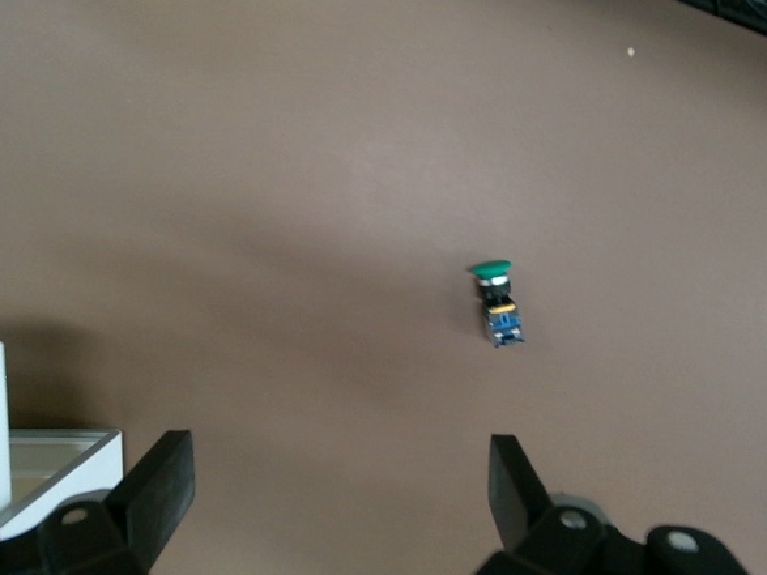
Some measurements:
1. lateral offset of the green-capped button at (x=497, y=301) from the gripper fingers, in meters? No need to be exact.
My estimate is 0.12 m to the right.
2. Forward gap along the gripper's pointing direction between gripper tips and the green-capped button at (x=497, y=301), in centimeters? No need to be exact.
31 cm.
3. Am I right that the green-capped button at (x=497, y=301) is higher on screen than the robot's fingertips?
Yes.
